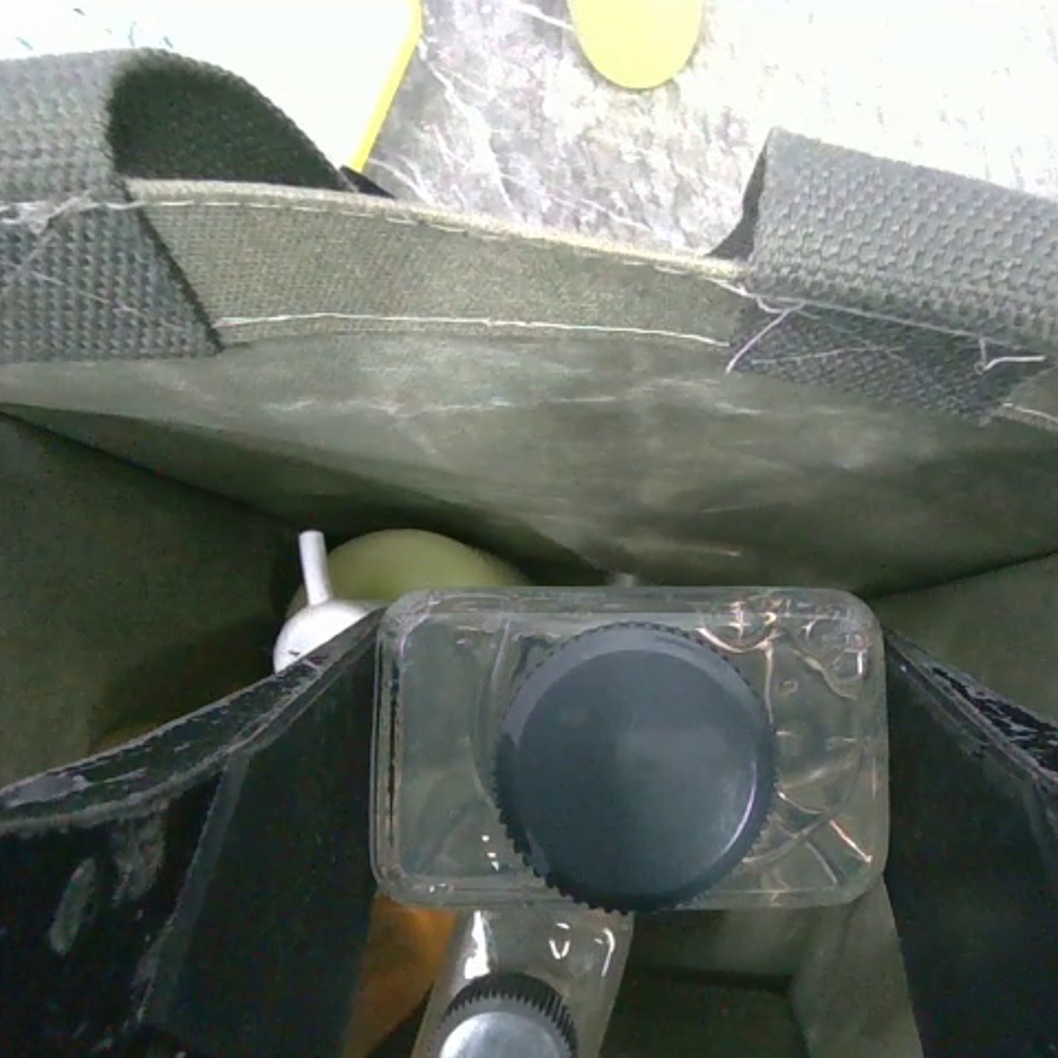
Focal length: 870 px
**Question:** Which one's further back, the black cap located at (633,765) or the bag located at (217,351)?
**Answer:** The bag.

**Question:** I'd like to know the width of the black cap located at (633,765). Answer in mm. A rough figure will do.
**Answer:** 32 millimeters.

